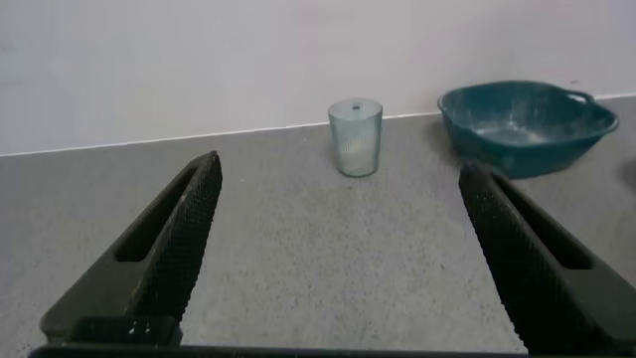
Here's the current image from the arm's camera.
Q: How long is the cup physically? A rough figure will do. Say it as you would aloud.
A: Thirteen centimetres.
Q: For my lab report, what is the width of the cup? A rough figure will do. Say it as you would aloud.
A: Seven centimetres.
Q: I'm trying to tell which is farther from the camera, the cup or the dish.
A: The dish.
